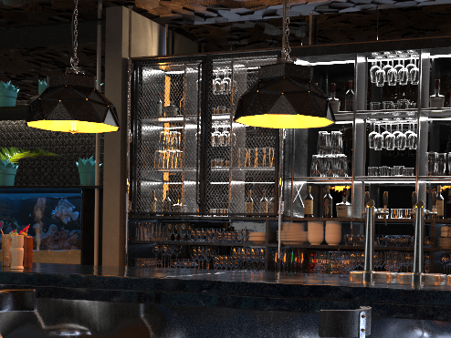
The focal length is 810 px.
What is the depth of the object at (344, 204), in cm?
726.2
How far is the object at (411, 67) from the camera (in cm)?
693.8
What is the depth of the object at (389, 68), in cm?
701.2
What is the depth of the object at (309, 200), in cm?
740.7
